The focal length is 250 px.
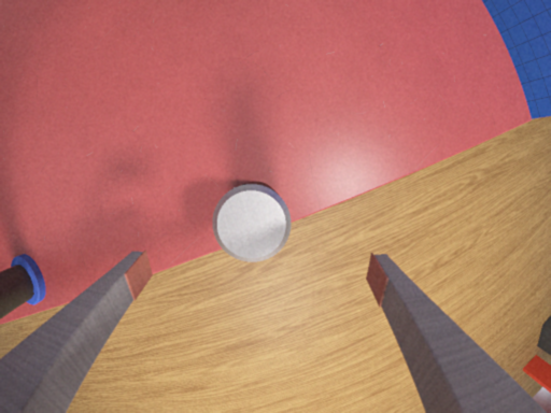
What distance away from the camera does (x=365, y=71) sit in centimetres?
28.5

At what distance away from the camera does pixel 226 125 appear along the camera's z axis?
285 mm

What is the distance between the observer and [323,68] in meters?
0.282

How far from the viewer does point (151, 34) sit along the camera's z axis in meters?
0.262

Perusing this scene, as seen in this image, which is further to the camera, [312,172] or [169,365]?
[169,365]

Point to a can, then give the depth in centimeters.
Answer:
[252,222], 16.4 centimeters

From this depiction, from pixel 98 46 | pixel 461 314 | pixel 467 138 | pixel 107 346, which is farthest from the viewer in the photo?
pixel 461 314

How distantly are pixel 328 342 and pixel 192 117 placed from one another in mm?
1179

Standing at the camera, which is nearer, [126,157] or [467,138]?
[126,157]

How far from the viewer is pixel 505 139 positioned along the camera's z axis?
1.036 metres

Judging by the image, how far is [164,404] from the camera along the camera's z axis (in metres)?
1.112

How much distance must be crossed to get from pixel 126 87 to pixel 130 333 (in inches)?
49.03

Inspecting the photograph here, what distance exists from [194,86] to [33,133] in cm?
28.9

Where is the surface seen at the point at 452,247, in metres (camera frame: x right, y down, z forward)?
(0.914, 0.214, 1.083)

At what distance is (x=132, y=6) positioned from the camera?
0.829ft

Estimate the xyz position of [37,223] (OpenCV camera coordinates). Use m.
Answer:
(-0.383, 0.027, 0.281)

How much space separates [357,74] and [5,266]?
692 mm

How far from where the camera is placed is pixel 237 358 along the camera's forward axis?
1.085 meters
